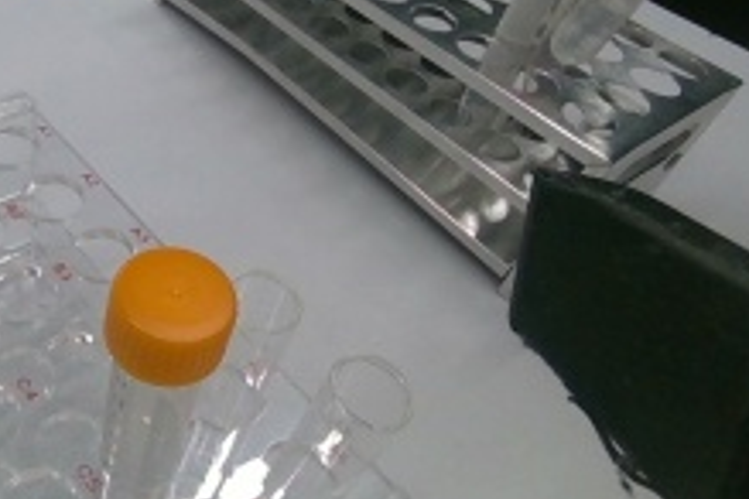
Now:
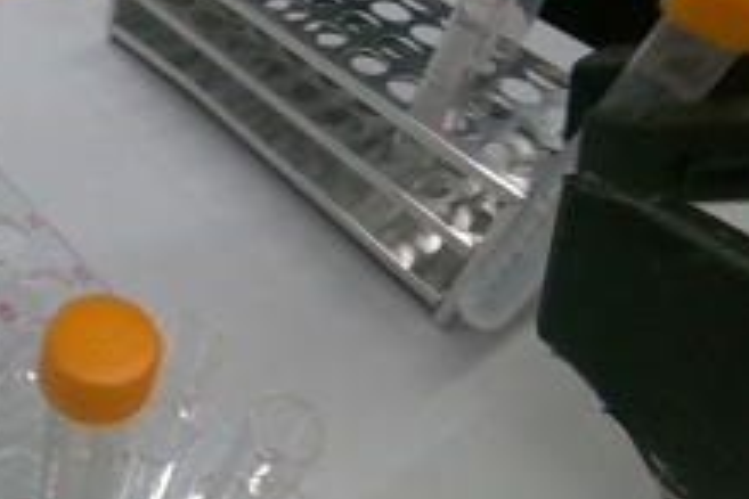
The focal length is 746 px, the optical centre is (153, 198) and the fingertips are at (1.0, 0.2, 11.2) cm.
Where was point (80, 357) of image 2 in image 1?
[151, 312]
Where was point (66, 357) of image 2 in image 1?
[136, 312]
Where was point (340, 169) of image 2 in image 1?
[401, 132]
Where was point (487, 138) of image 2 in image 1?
[565, 98]
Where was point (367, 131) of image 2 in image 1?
[431, 93]
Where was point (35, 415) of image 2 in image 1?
[92, 379]
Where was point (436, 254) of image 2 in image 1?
[503, 221]
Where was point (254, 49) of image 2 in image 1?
[311, 9]
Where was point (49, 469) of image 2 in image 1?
[113, 434]
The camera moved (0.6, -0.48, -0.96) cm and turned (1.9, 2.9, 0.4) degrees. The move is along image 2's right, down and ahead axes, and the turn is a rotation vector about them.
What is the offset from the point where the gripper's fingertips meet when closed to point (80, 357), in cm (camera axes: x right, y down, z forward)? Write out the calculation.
Same point in image 1: (151, 312)
Lens distortion: small
Without the rotation = (151, 312) rotated by (-1.9, -2.9, -0.4) degrees = (114, 338)
Shift in x = 114 - 80 = 34 px
Pixels from centre = 114 - 153 = -39 px
Depth = (focal length * move right - pixels from centre * move ahead) / shift = (746 * 0.6 - (-39) * (-0.96)) / 34 = (447.6 - 37.44) / 34 = 410.16 / 34 = 12.1 cm
Right of the camera = (x - centre x) * depth / focal length = (80 - 153) * 12.1 / 746 = -1.2 cm
Down from the camera = (y - centre y) * depth / focal length = (357 - 198) * 12.1 / 746 = 2.6 cm
Offset = (right, down, depth) - fingertips = (-1.2, 2.6, 12.1) - (1.0, 0.2, 11.2) = (-2.2, 2.4, 0.9) cm
Between the fingers? no
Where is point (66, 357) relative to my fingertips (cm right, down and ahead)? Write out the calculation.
Same point in image 1: (136, 312)
Lens distortion: small
Without the rotation = (136, 312) rotated by (-1.9, -2.9, -0.4) degrees = (99, 338)
Shift in x = 99 - 66 = 33 px
Pixels from centre = 99 - 153 = -54 px
Depth = (focal length * move right - pixels from centre * move ahead) / shift = (746 * 0.6 - (-54) * (-0.96)) / 33 = (447.6 - 51.84) / 33 = 395.76 / 33 = 12.0 cm
Right of the camera = (x - centre x) * depth / focal length = (66 - 153) * 12.0 / 746 = -1.4 cm
Down from the camera = (y - centre y) * depth / focal length = (357 - 198) * 12.0 / 746 = 2.6 cm
Offset = (right, down, depth) - fingertips = (-1.4, 2.6, 12.0) - (1.0, 0.2, 11.2) = (-2.4, 2.4, 0.8) cm
Between the fingers? no
